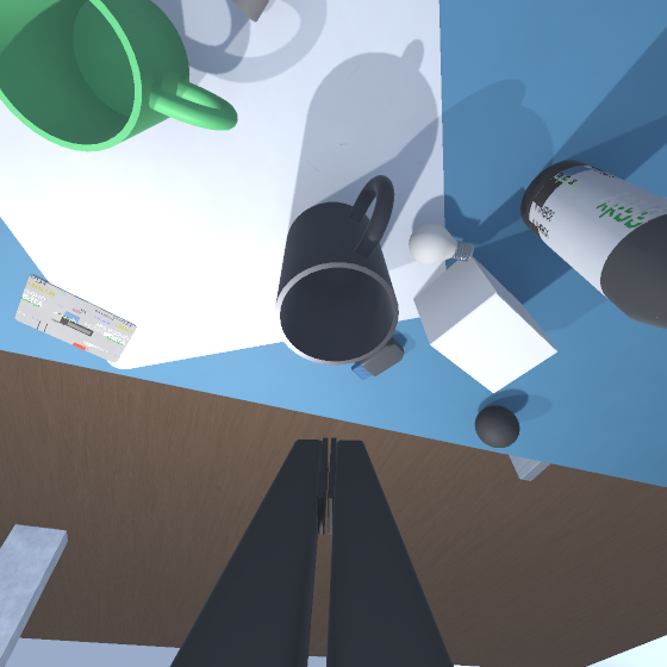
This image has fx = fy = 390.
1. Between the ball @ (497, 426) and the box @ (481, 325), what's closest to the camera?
box
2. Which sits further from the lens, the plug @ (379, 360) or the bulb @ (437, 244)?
plug
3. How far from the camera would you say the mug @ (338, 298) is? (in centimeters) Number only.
30.2
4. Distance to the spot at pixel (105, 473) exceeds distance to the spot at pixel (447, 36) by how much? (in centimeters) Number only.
164.4
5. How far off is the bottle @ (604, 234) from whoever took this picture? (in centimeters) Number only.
20.3
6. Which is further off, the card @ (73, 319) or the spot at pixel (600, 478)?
spot at pixel (600, 478)
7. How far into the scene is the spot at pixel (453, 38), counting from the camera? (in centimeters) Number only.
22.3
